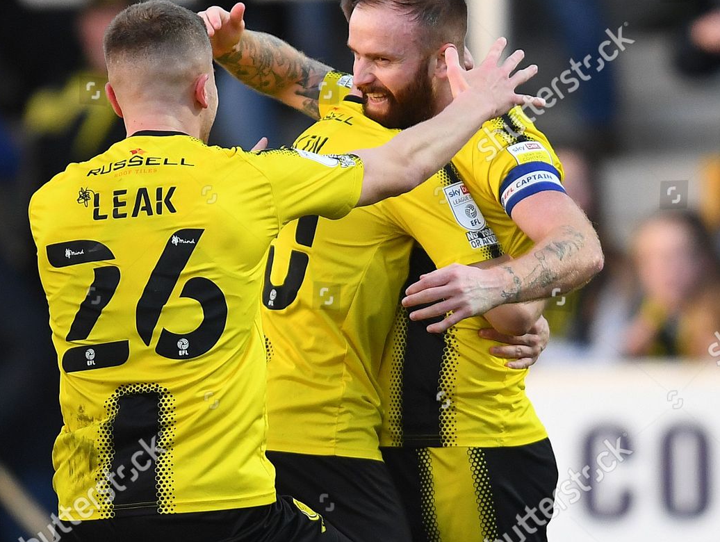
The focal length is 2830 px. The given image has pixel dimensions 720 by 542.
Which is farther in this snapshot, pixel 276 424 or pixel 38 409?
pixel 38 409

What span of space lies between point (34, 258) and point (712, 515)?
378 centimetres

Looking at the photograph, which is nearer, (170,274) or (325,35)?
(170,274)

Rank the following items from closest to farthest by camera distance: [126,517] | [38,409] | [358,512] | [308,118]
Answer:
[126,517] < [358,512] < [38,409] < [308,118]

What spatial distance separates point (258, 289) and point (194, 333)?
0.29 m

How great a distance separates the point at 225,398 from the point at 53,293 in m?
0.46

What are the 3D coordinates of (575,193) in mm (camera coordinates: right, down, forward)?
(981, -352, 12892)

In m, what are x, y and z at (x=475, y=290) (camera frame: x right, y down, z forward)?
(0.26, 0.04, 6.34)

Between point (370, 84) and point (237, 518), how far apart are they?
1.68 meters

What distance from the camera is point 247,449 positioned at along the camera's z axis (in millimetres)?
6272

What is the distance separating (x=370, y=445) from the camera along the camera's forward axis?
7.47 metres

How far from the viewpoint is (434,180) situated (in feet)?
24.1

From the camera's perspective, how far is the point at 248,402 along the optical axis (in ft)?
20.7

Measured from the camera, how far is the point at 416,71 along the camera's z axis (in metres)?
7.41

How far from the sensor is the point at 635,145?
52.2 ft

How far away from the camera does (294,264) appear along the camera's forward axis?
751 cm

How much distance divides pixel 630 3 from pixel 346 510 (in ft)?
32.7

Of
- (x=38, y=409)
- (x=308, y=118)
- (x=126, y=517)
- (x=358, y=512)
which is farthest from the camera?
(x=308, y=118)

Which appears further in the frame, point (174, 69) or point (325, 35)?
point (325, 35)

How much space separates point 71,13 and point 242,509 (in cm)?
909

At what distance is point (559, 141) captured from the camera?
15388mm

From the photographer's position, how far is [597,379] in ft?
39.8

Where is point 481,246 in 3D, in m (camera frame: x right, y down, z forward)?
(0.31, -0.06, 7.36)
